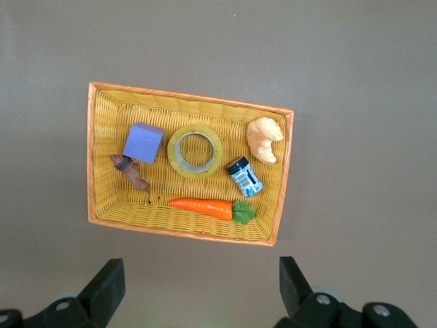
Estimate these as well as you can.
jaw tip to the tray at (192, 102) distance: 389 mm.
